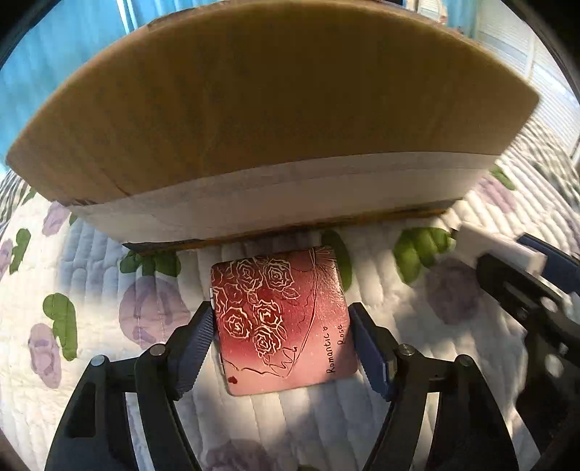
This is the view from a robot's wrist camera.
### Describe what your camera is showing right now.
Two black gripper fingers are on either side of a small red square item decorated with rose outlines, lying on a white quilted floral fabric in front of a large brown and white box-like object.

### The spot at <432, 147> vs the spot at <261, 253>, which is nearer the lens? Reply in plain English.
Going with the spot at <432, 147>.

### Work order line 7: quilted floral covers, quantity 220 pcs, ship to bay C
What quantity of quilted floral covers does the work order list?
220 pcs

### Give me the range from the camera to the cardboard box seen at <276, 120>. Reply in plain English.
About 4.8 centimeters from the camera.

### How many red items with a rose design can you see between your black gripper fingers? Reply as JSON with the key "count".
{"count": 1}

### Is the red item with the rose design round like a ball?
No, it's roughly square.

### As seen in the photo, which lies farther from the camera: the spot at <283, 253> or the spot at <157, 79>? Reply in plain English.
the spot at <283, 253>

